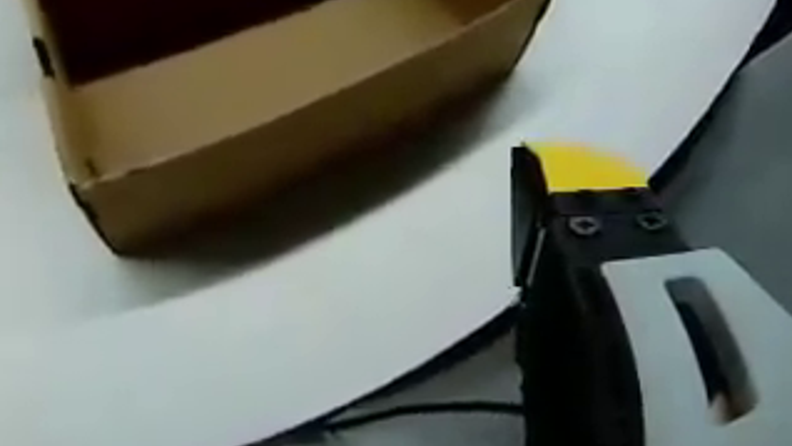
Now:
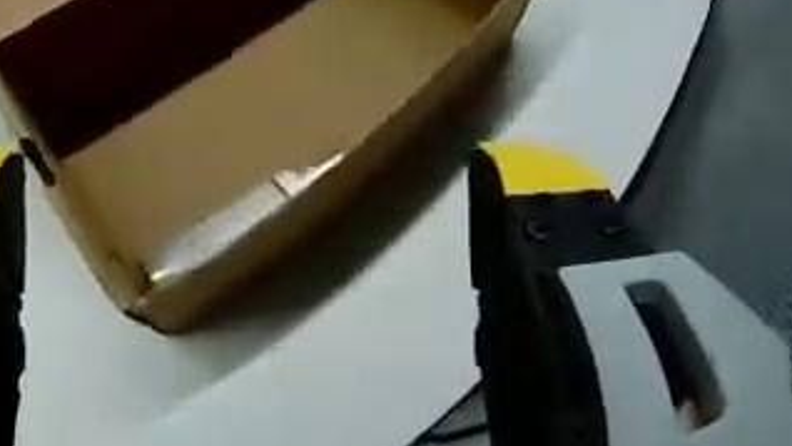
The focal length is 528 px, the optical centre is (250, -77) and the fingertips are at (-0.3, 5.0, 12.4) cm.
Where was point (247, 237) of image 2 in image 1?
[203, 150]
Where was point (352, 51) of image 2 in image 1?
[357, 39]
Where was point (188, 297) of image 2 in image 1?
[138, 208]
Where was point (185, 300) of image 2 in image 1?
[135, 210]
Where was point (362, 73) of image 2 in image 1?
[357, 57]
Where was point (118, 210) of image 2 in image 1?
[107, 131]
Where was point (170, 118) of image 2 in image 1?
[180, 68]
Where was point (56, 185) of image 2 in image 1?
[56, 86]
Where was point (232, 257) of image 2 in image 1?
[186, 177]
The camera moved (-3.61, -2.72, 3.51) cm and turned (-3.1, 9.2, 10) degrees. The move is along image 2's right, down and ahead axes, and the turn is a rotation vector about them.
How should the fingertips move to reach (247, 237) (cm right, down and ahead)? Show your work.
Same point in image 1: (203, 150)
Lens distortion: too large to triangulate
Depth by eye: about 17.2 cm
Right of the camera: about -0.1 cm
Down from the camera: about 11.8 cm
From the fingertips = (right, down, depth) - fingertips = (-0.1, 11.8, 17.2) - (-0.3, 5.0, 12.4) = (0.2, 6.8, 4.8) cm
Between the fingers? no
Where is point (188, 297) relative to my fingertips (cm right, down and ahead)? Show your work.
Same point in image 1: (138, 208)
Lens distortion: too large to triangulate
Depth by eye: about 17.3 cm
Right of the camera: about -2.5 cm
Down from the camera: about 15.2 cm
From the fingertips = (right, down, depth) - fingertips = (-2.5, 15.2, 17.3) - (-0.3, 5.0, 12.4) = (-2.2, 10.2, 4.9) cm
Between the fingers? no
